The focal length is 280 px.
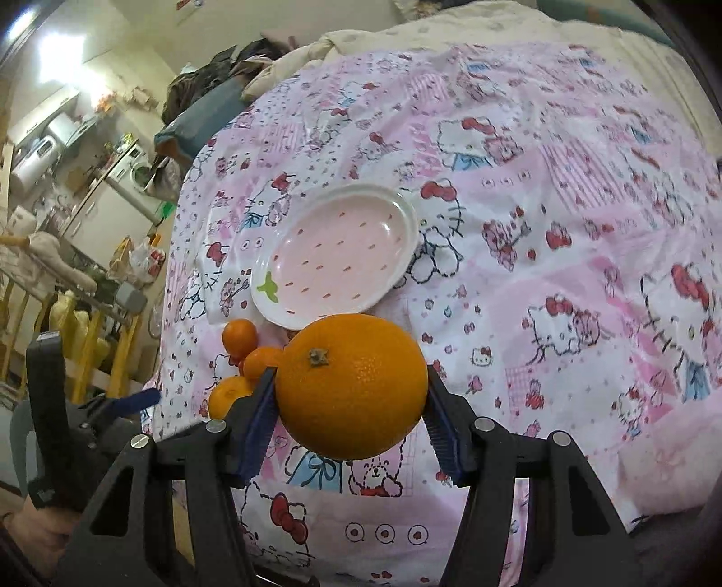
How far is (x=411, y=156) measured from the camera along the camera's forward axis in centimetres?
33.6

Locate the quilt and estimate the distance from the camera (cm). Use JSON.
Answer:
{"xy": [563, 225], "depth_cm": 20.5}

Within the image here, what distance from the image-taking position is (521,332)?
0.18 meters

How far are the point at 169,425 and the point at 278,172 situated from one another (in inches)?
17.44

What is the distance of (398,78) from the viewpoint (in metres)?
0.41

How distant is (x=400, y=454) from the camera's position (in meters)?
0.17

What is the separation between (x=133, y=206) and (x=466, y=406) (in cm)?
294.8

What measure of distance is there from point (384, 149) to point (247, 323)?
30.9 centimetres

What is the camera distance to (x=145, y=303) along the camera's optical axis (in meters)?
1.57

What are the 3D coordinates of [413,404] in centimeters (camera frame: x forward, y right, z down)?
(8.8, 2.1, 3.5)

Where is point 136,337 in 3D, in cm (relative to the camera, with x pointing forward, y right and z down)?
(115.8, -113.3, 19.7)

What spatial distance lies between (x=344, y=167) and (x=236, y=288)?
0.727 feet

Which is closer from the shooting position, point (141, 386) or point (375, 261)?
point (375, 261)

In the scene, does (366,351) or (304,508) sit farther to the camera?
(304,508)

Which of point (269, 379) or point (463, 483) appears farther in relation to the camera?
point (269, 379)

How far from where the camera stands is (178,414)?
27.4 centimetres

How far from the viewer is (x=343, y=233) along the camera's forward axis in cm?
32.9

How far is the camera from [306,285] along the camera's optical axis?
12.21 inches
